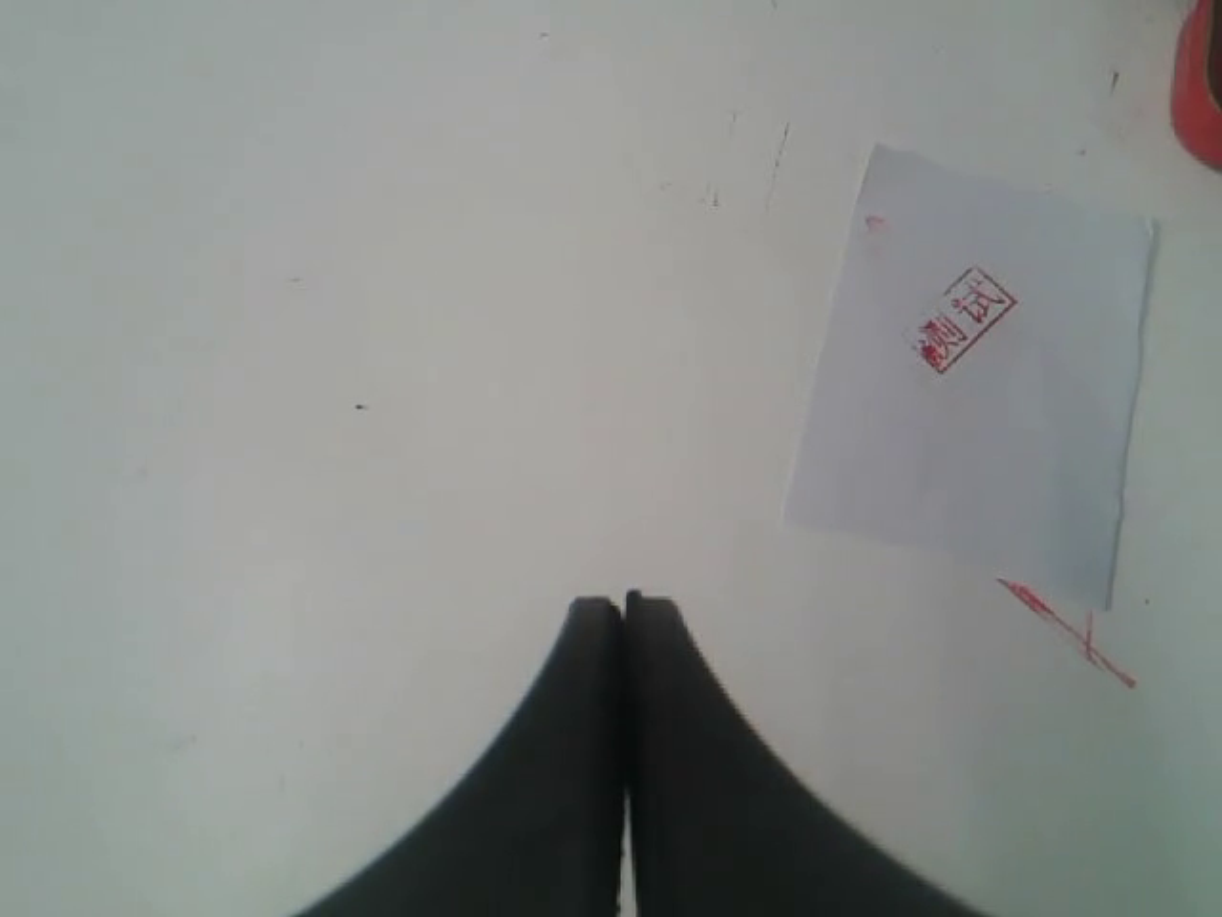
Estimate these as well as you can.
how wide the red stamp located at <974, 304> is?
~1.9 cm
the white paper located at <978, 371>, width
~10.2 cm
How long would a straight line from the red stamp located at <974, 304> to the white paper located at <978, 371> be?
~2.4 cm
